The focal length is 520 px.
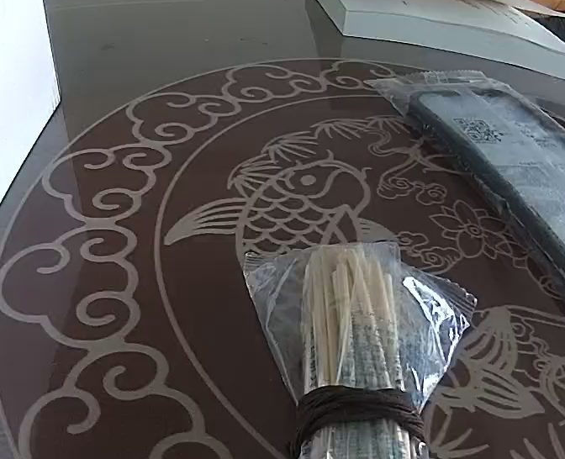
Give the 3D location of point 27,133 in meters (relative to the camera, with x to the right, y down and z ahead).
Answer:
(-0.110, -0.048, 0.209)

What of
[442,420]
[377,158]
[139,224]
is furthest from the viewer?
[377,158]

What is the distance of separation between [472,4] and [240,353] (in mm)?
367

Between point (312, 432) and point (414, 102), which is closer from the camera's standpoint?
point (312, 432)

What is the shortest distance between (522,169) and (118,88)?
202 millimetres

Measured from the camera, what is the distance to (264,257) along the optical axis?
167 millimetres

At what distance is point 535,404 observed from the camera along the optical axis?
0.137 meters

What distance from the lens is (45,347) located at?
137mm

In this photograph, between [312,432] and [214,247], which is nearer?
[312,432]

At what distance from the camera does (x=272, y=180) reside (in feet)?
0.675

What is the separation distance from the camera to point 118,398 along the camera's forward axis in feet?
0.418

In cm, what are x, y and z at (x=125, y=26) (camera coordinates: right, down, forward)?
(-10.6, -15.3, 34.5)

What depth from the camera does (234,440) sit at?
4.80 inches

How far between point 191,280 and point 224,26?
0.246 metres

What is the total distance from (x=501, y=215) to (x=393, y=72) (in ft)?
0.448

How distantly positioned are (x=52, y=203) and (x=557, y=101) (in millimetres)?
329

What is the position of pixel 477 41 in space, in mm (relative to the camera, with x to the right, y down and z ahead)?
(144, -143, 344)

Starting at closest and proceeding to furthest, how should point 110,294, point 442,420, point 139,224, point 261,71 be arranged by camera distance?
point 442,420 → point 110,294 → point 139,224 → point 261,71

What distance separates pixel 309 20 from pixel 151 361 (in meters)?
0.310

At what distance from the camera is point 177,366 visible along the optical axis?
5.40 inches

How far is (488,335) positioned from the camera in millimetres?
155

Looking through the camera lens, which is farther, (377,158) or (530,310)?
(377,158)

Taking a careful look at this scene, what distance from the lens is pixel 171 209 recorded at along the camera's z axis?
18.8 centimetres
